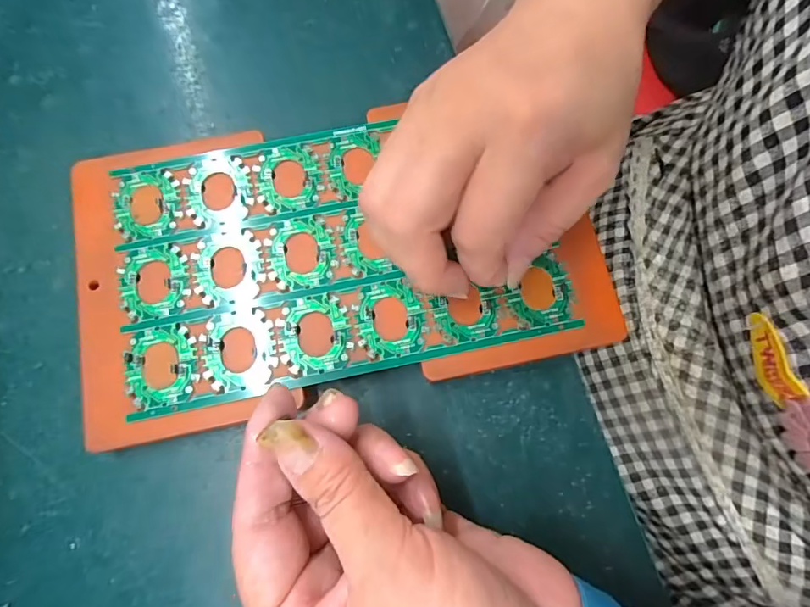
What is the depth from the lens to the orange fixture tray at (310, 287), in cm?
23.2
